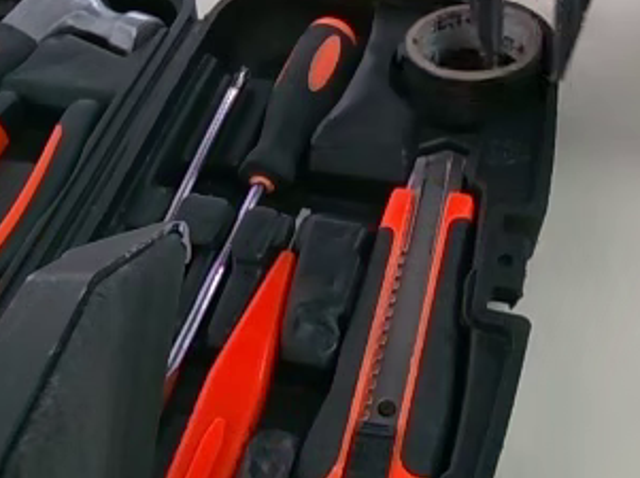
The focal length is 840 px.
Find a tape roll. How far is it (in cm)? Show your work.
Position in the image: (451, 83)
Opposite edges: (402, 65), (539, 65)
Apparent span = 539 - 402 = 137 px
Physical span ≈ 4.7 cm
Depth = focal length × physical span / apparent span = 840 × 4.7 / 137 = 28.8 cm
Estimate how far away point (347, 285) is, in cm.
25.6
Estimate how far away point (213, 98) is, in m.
0.32
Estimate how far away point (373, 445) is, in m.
0.22
